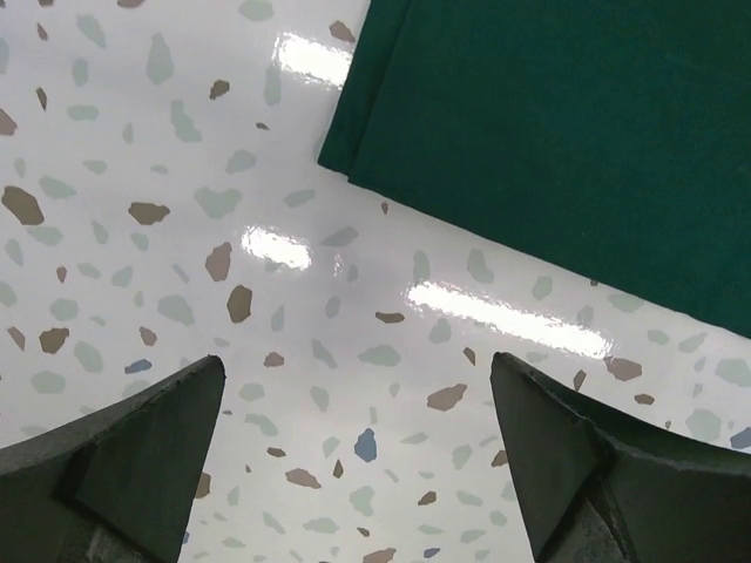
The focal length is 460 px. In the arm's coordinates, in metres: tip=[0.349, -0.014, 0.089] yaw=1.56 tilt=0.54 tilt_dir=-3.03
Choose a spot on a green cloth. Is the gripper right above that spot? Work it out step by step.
Green cloth: pixel (575, 131)
Where the gripper would land: (375, 287)
Offset right in the picture ≈ 0.085 m
Offset up in the picture ≈ 0.073 m
Picture right, in the arm's axes = (cos(yaw), sin(yaw)) = (cos(1.56), sin(1.56)) = (0.011, 1.000)
Picture up, in the arm's axes = (-sin(yaw), cos(yaw)) = (-1.000, 0.011)
Move = offset right × picture right + offset up × picture up = 0.085 × (0.011, 1.000) + 0.073 × (-1.000, 0.011) = (-0.072, 0.086) m
New position = tip + move = (0.349, -0.014) + (-0.072, 0.086) = (0.277, 0.072) m
Distance to move = √((-0.072)² + 0.086²) = 0.112 m
Lined up (within 0.02 m)? 0.112 ≥ 0.02, so no
